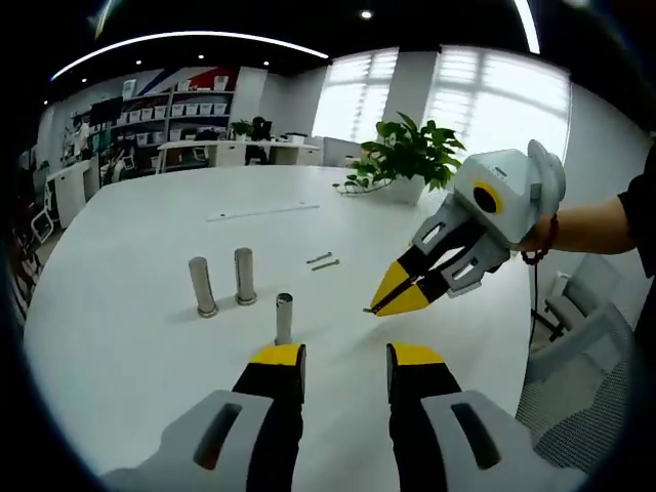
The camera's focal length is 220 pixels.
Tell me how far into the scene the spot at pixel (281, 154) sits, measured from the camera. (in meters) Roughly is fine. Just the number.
3.4
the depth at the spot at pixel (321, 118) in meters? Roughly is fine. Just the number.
3.9
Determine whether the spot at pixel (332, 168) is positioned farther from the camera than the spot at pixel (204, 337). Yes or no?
yes
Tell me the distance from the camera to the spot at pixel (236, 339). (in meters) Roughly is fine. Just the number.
0.2
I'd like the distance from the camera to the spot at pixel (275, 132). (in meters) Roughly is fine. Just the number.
4.9
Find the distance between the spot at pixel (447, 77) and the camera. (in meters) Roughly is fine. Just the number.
1.9
